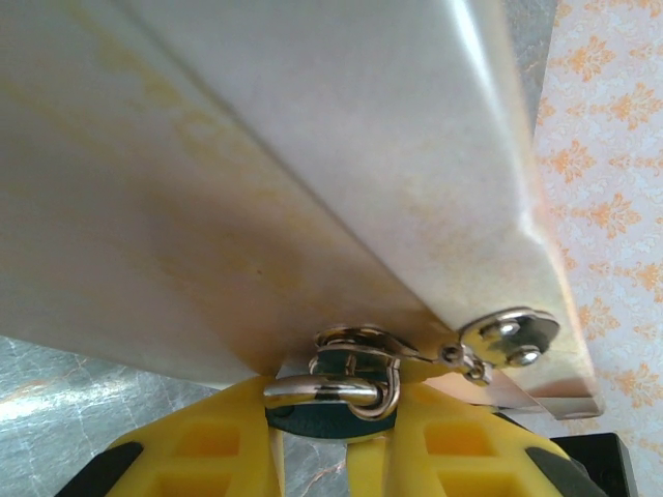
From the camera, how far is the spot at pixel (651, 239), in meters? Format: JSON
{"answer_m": 0.514}
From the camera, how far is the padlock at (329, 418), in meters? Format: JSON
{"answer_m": 0.071}
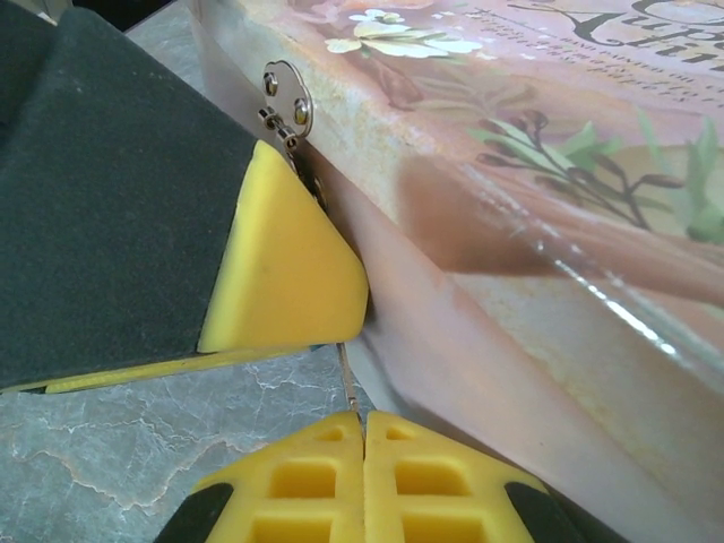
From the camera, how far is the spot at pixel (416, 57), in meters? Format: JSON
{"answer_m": 0.078}
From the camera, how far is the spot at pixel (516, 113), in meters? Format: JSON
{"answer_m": 0.063}
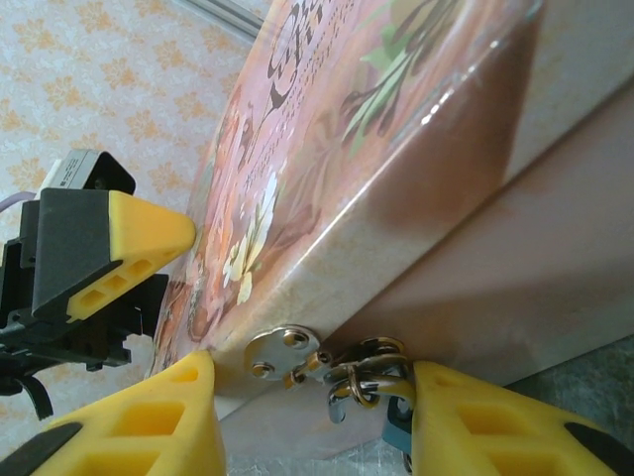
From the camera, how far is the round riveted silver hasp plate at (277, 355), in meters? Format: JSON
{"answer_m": 0.089}
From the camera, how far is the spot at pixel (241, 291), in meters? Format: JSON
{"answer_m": 0.094}
